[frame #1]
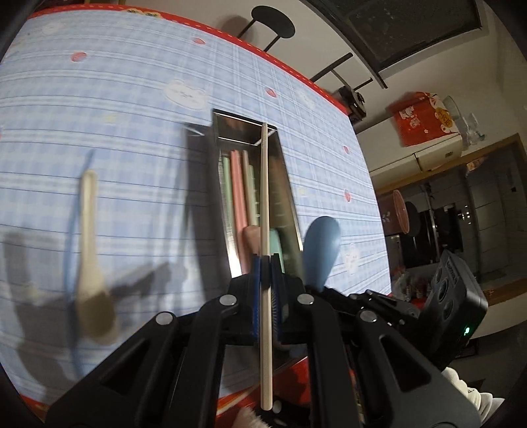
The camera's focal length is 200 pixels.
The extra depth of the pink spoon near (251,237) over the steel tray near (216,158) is 3.0 cm.
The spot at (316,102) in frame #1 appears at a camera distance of 47.7 cm.
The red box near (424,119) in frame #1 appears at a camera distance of 119.9 cm.
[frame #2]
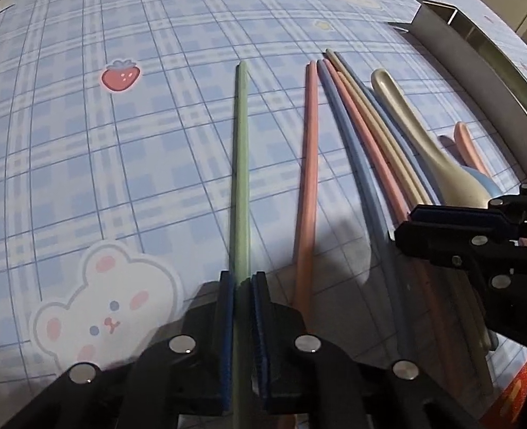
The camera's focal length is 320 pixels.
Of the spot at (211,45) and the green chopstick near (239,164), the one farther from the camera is the spot at (211,45).
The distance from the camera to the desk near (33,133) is 13.8 cm.
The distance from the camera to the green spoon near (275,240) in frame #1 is 23.1 cm.
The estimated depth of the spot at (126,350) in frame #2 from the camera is 10.9 cm.
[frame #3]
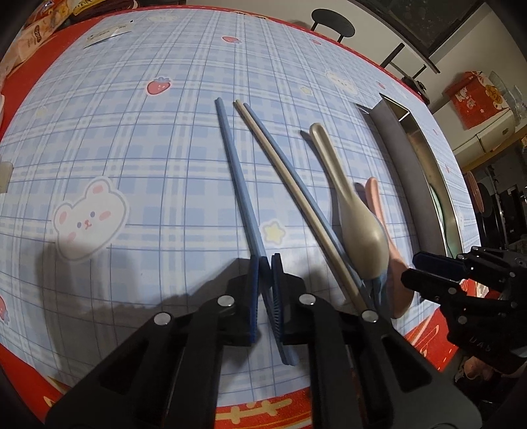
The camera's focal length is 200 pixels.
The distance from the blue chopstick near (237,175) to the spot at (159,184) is 5.7 cm.
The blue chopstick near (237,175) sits 14.5 cm from the camera.
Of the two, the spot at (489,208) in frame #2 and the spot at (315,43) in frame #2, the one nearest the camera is the spot at (489,208) in frame #2.
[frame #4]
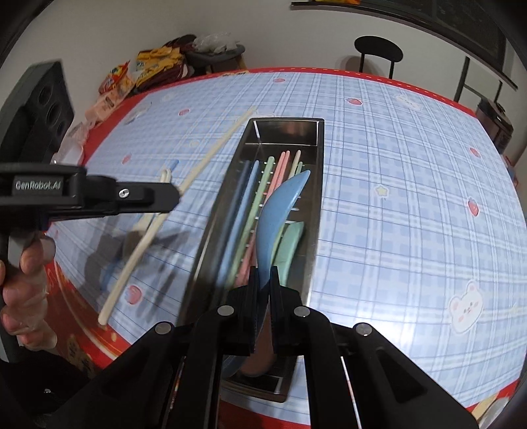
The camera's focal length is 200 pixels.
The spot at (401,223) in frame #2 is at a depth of 14.5 cm.
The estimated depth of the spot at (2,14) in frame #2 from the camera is 18.0 cm.
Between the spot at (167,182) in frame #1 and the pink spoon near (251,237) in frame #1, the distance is 10.4 cm.
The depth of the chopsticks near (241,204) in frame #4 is 21.7 cm.
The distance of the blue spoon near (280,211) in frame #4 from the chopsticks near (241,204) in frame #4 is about 10.7 cm.
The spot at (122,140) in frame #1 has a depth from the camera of 16.0 cm.
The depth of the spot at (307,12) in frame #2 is 24.0 cm.
